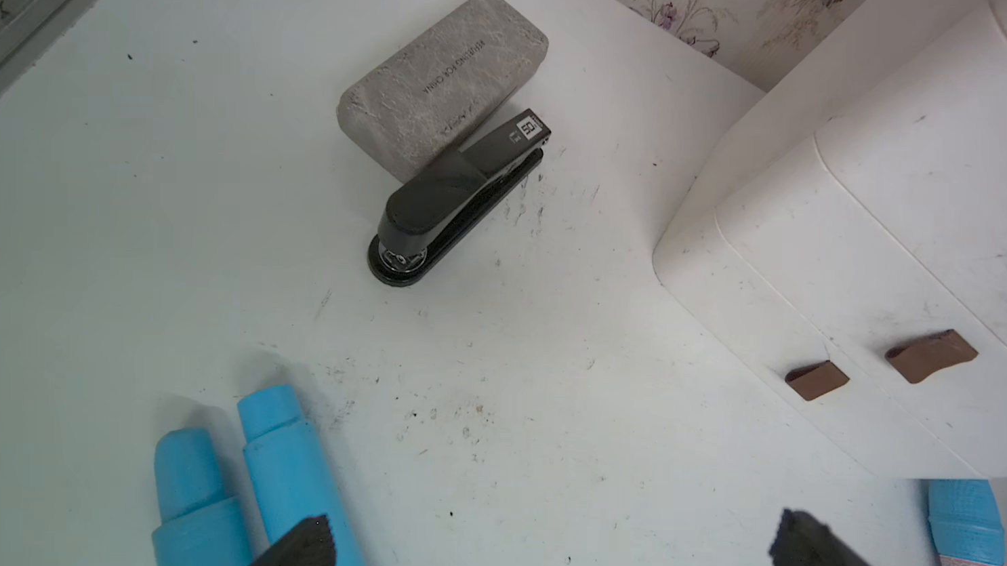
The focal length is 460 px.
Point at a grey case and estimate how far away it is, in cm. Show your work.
Location: (436, 89)
Endpoints: (413, 41), (476, 127)
Apparent size = √((476 - 413)² + (127 - 41)²) = 107 px
Physical size ≈ 7.0 cm
Depth = focal length · physical size / apparent size = 460 · 7.0 / 107 = 30.1 cm
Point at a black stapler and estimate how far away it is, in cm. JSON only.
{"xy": [467, 179], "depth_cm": 26.8}
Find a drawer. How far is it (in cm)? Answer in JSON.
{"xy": [965, 154], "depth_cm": 17.1}
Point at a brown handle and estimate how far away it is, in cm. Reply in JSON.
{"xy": [919, 358], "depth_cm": 24.2}
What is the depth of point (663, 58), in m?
0.45
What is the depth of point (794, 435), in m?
0.35
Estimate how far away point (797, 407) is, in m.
0.36
